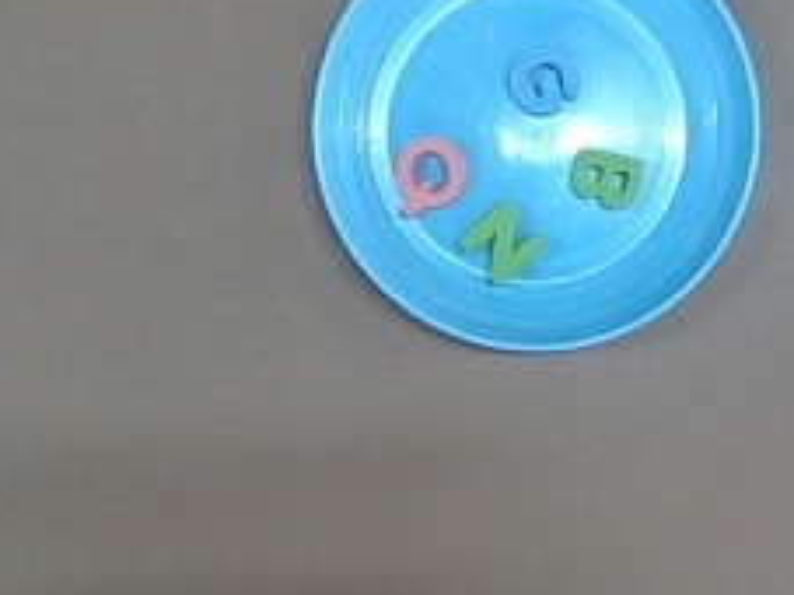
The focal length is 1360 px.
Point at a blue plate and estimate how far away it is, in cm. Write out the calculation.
Pixel: (533, 124)
Edge pixels: (313, 127), (760, 127)
Span in pixels = 760 − 313 = 447 px
Physical span ≈ 19.9 cm
Depth = focal length × physical span ÷ span in pixels = 1360 × 19.9 ÷ 447 = 60.5 cm
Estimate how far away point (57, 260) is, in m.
0.632
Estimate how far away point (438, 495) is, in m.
0.629
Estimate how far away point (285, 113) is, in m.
0.628
